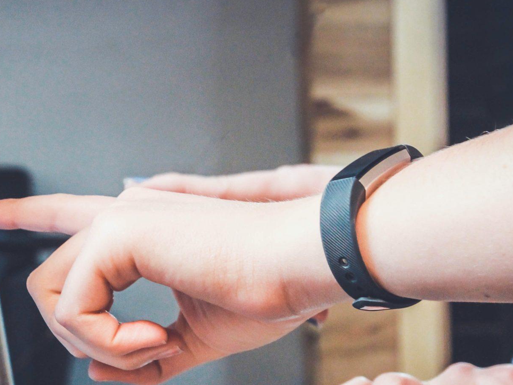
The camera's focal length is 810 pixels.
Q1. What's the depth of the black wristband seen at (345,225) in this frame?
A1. Approximately 282 mm.

